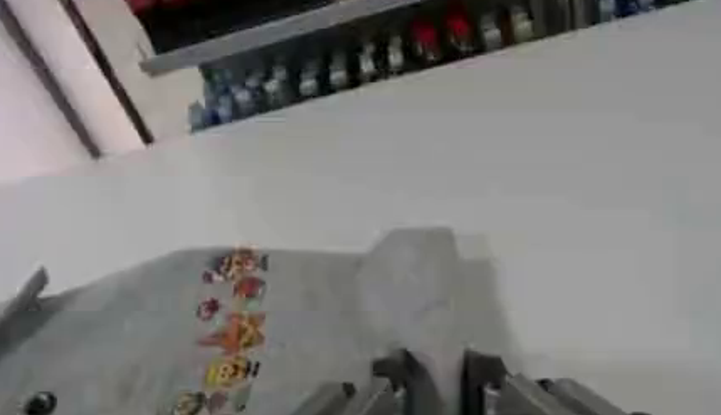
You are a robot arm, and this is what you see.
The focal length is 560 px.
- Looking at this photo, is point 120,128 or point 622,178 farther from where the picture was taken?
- point 120,128
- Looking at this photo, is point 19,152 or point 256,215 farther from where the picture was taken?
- point 19,152
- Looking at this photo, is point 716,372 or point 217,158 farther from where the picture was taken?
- point 217,158
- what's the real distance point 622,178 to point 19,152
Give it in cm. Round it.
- 245 centimetres
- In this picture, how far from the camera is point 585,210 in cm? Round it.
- 26 centimetres
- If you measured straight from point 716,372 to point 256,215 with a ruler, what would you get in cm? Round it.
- 29 centimetres
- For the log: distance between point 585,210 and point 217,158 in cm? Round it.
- 32 centimetres
